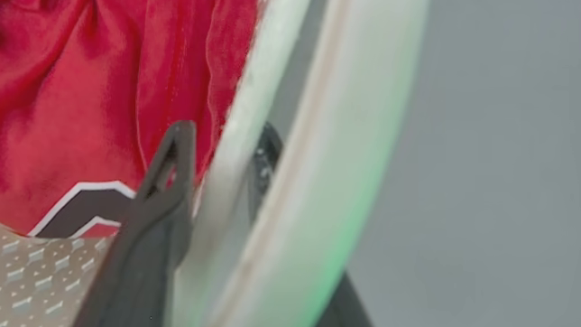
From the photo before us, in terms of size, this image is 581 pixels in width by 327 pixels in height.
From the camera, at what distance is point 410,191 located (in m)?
0.241

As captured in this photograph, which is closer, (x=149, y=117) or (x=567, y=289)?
(x=149, y=117)

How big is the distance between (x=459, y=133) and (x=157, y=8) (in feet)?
0.526

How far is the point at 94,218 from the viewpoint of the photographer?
174 millimetres

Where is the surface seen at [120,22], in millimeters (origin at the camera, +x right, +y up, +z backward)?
(-67, 56, -163)

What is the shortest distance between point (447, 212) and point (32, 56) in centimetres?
20.7

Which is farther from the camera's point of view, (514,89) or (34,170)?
(514,89)

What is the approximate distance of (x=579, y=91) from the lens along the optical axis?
9.36 inches

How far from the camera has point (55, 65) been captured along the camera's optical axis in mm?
157

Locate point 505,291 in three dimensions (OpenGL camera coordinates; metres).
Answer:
(0.104, -0.062, -0.247)

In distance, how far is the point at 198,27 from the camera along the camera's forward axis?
0.177 metres

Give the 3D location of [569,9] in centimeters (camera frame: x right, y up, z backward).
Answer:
(13.6, 7.6, -23.3)

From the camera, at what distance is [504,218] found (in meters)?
0.243

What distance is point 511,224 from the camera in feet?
0.800

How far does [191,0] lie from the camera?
174mm

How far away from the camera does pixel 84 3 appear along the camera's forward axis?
0.159 meters

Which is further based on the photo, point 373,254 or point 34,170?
point 373,254

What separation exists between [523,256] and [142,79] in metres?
0.204

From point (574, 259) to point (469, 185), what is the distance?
6.1 cm

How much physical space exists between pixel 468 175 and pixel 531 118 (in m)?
0.041

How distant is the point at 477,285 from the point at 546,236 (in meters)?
0.041
